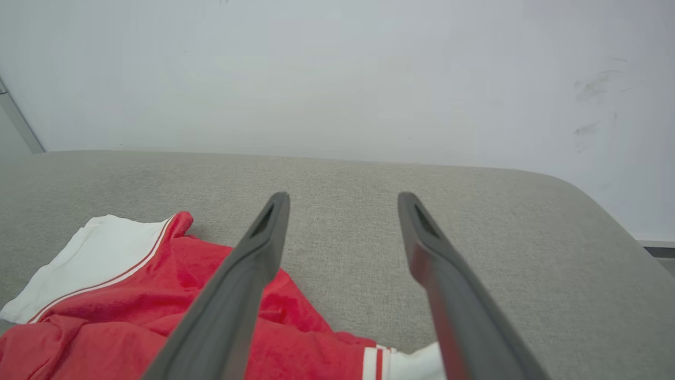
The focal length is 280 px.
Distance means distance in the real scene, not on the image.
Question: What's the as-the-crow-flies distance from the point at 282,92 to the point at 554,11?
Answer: 21.2 inches

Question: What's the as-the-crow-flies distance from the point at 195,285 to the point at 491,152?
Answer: 24.9 inches

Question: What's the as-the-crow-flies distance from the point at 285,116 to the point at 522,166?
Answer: 22.1 inches

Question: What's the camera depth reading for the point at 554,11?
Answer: 18.5 inches

